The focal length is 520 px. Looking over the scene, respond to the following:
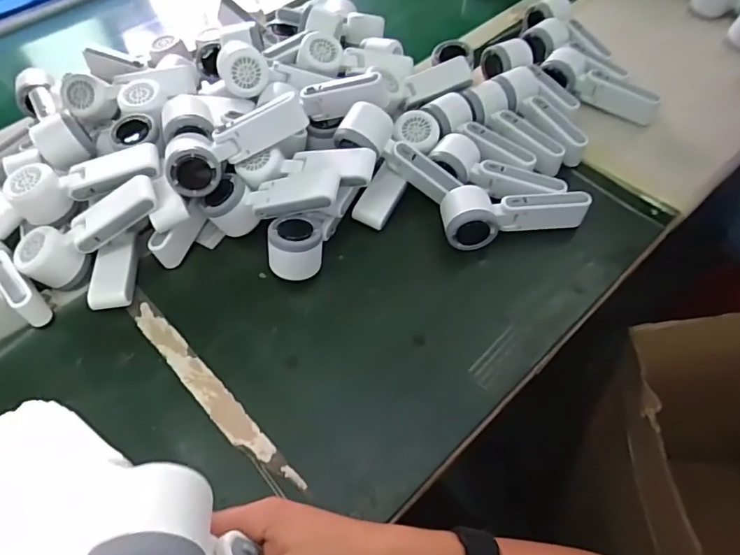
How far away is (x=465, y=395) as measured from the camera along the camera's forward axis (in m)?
0.51

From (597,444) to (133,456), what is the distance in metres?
0.62

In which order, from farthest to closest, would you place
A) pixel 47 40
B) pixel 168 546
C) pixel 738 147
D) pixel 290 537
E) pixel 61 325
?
pixel 47 40, pixel 738 147, pixel 61 325, pixel 290 537, pixel 168 546

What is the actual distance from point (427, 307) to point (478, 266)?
0.09 m

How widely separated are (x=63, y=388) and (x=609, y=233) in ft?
2.00

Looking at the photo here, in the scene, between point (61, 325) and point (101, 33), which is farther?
point (101, 33)

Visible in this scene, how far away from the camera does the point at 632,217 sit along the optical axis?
1.993 ft

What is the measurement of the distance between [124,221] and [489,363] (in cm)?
41.0

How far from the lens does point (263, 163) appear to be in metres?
0.60

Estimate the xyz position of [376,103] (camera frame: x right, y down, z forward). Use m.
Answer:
(0.008, -0.208, 0.620)

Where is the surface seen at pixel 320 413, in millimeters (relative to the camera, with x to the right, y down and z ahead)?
(-48, 131, 501)

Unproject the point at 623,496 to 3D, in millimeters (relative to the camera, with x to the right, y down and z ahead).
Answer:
(330, 285, 675)

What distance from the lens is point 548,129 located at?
0.66 m

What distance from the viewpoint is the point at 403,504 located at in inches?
17.45

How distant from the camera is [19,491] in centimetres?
42.2

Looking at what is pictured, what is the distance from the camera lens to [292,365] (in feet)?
1.73

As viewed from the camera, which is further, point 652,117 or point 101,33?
point 101,33

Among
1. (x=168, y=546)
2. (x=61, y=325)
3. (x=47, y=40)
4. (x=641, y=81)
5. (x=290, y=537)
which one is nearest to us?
(x=168, y=546)

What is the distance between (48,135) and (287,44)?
31.7 cm

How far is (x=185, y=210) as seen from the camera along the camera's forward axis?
56.6 centimetres

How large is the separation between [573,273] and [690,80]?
42.7cm

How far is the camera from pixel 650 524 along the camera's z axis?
0.61 meters
